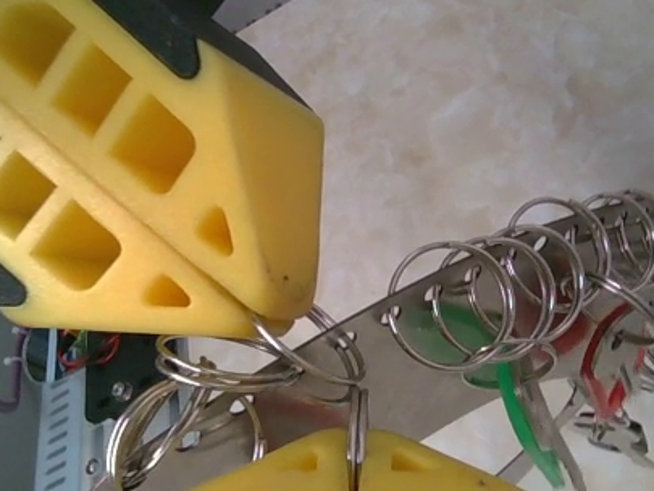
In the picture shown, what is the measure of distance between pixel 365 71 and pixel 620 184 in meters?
0.231

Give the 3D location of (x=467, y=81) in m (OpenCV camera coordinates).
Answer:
(0.100, -0.117, 0.446)

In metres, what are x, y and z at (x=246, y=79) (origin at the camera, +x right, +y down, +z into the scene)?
(-0.012, -0.024, 0.091)

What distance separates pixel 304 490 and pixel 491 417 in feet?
0.868

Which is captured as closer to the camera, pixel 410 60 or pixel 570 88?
pixel 570 88

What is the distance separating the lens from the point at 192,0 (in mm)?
141

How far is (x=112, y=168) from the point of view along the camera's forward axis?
89 mm

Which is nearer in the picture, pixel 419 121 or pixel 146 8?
pixel 146 8

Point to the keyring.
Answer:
(473,291)

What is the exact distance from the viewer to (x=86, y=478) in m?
0.418

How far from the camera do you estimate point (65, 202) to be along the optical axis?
0.091 meters

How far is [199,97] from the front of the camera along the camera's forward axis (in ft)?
0.282

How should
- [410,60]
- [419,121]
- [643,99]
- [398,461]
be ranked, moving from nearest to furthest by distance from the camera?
[398,461]
[643,99]
[419,121]
[410,60]

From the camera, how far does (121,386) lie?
431 mm

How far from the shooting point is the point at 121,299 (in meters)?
0.092

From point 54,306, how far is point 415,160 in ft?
1.172

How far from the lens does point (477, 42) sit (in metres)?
0.462
